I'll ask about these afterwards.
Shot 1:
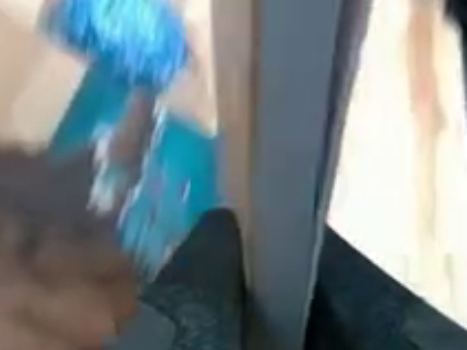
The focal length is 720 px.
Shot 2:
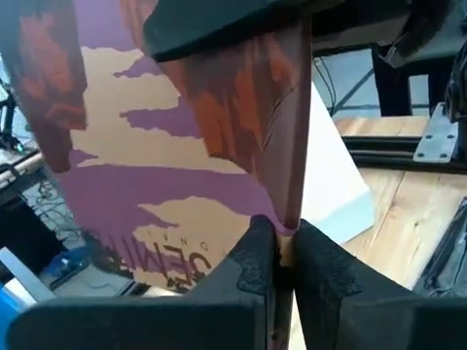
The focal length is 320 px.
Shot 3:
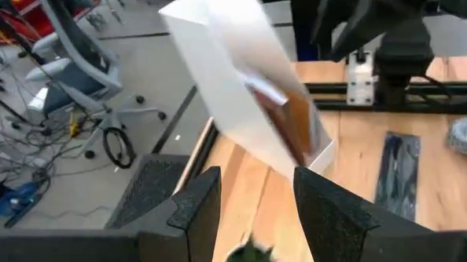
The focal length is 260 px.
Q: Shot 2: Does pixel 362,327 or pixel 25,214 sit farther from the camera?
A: Pixel 25,214.
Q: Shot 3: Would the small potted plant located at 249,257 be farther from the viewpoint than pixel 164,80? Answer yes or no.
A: No
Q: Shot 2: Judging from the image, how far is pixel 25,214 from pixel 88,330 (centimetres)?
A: Roughly 258 cm in a straight line.
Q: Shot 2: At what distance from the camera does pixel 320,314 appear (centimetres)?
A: It's 7 cm away.
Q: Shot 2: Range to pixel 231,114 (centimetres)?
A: Looks like 10 cm.
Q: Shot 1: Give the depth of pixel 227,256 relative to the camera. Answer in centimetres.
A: Approximately 9 cm.
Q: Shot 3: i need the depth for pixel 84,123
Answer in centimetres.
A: 235 cm or so.
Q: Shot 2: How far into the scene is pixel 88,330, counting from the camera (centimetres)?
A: Maybe 4 cm.
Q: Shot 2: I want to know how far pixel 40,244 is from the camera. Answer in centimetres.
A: The depth is 228 cm.
